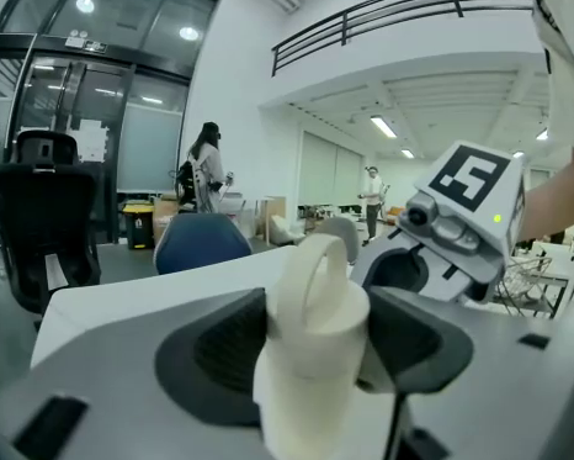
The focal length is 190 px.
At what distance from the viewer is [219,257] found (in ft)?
2.85

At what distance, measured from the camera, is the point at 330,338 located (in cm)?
9.3

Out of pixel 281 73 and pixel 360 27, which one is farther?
pixel 281 73

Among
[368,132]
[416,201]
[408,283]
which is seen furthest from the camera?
[368,132]

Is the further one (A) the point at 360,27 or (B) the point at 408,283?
(A) the point at 360,27

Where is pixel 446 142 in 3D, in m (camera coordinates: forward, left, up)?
(3.365, -4.128, 2.180)

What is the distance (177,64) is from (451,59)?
3617mm

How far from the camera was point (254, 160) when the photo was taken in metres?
3.10

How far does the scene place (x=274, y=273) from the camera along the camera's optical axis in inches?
19.39

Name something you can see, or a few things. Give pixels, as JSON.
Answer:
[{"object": "drink container", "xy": [319, 302]}]

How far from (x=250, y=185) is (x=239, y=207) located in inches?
20.08

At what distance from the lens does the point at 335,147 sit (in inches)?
179.37

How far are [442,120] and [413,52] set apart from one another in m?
2.28

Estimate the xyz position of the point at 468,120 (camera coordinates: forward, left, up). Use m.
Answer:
(2.054, -3.375, 1.964)

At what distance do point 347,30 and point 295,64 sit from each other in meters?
1.00

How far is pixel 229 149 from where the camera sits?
9.116 ft

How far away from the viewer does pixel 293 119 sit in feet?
11.12

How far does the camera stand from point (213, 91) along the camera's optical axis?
7.650 ft
